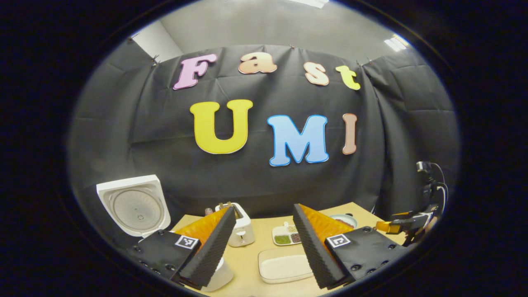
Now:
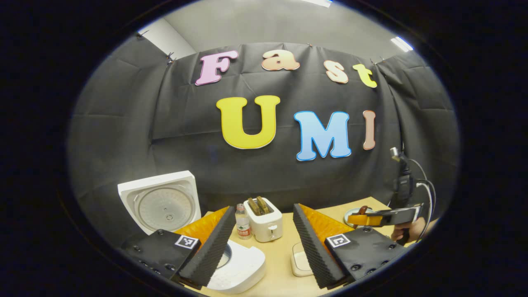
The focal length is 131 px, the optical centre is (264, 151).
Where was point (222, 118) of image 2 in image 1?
[195, 122]
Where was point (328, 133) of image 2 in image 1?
[303, 138]
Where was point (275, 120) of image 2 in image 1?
[247, 125]
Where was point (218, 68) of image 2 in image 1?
[195, 72]
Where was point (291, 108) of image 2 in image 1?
[265, 112]
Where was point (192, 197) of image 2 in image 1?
[159, 200]
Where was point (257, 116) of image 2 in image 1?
[229, 121]
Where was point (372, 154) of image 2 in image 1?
[353, 159]
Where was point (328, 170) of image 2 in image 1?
[304, 176]
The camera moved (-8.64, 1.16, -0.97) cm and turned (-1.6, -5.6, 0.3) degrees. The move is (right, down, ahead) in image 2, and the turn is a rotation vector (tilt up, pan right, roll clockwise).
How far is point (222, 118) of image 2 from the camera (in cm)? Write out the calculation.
Match in image 1: (195, 122)
Lens distortion: too large to triangulate
Depth ≈ 68.1 cm
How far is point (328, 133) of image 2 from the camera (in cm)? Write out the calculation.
Match in image 1: (303, 138)
Lens distortion: too large to triangulate
Depth ≈ 71.1 cm
